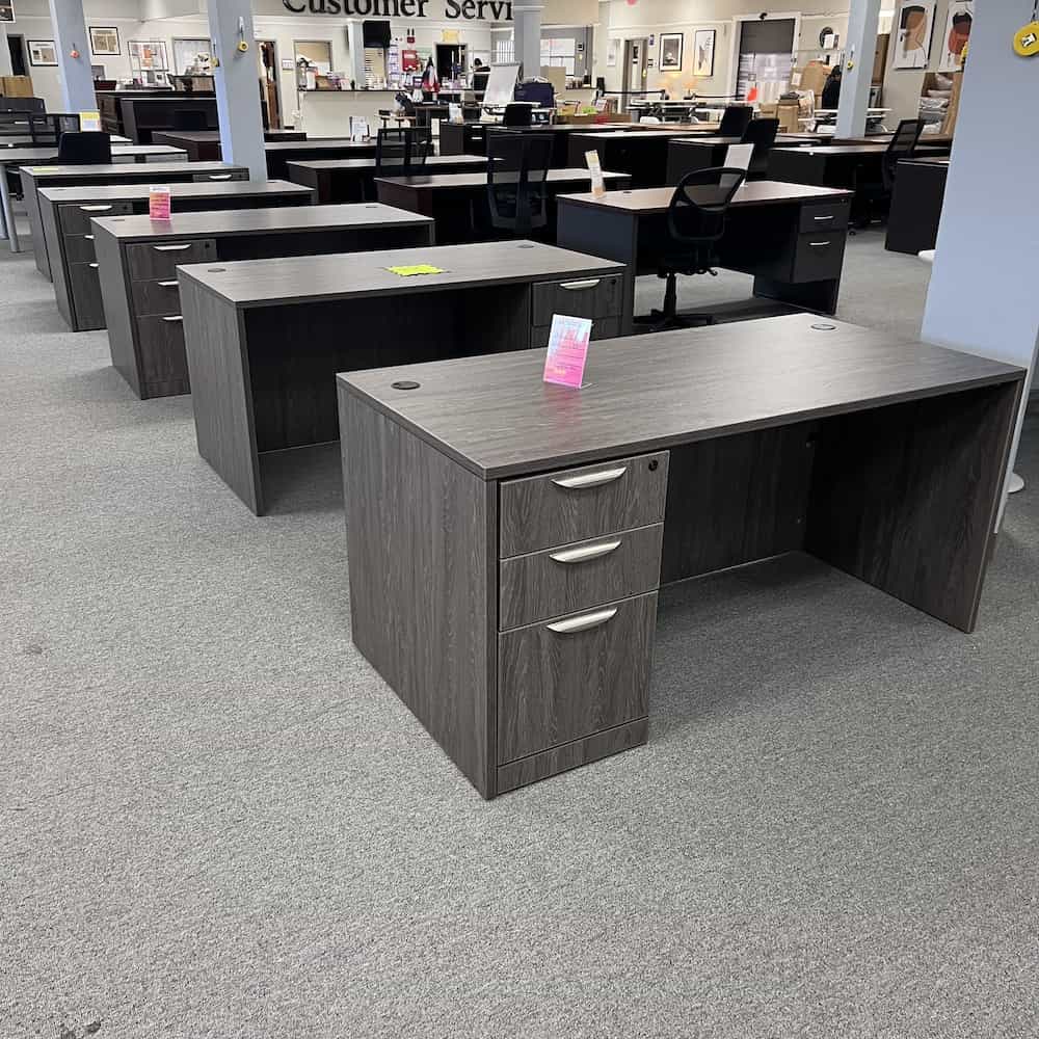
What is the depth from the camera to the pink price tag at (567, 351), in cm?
223.0
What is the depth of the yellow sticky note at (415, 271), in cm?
364.3
